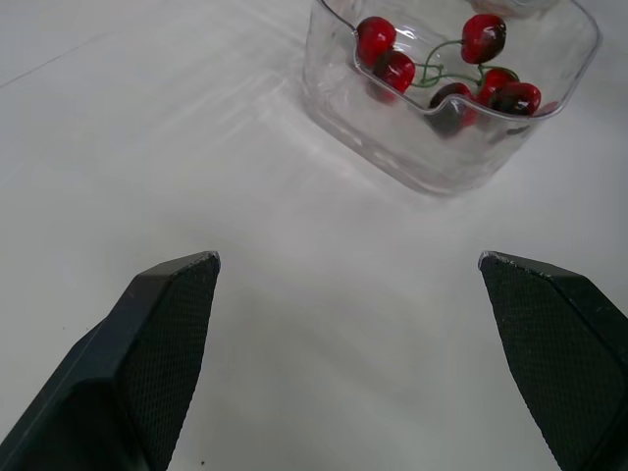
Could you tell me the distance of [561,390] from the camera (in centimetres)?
7.0

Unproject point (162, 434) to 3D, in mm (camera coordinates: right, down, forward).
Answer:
(-27, 35, 67)

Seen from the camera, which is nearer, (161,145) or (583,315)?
(583,315)

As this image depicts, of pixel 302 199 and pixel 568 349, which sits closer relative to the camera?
pixel 568 349

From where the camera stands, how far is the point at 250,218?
8.18 inches

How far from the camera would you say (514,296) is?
0.087 metres

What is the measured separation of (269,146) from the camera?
0.237 m

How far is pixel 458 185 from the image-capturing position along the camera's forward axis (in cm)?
23.7

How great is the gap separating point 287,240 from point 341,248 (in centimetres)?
3.0

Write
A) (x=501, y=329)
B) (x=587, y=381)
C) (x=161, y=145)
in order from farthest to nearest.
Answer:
(x=161, y=145) > (x=501, y=329) > (x=587, y=381)

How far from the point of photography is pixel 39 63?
23.4 cm

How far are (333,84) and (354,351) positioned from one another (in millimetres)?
154

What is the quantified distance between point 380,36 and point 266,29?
87 millimetres

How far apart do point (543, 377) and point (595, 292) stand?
0.019 metres

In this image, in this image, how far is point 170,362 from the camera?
0.070m

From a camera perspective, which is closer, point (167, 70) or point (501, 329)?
point (501, 329)

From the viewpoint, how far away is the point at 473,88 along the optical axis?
0.289 metres

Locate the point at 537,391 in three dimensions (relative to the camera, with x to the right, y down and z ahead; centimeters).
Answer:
(4.4, 3.2, 7.7)

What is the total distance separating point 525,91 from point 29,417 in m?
0.292

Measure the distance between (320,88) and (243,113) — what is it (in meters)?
0.051

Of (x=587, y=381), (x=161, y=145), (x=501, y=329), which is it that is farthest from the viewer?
(x=161, y=145)

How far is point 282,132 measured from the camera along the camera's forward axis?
0.802 ft

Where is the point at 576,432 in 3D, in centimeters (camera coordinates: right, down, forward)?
(4.5, 3.4, 6.6)
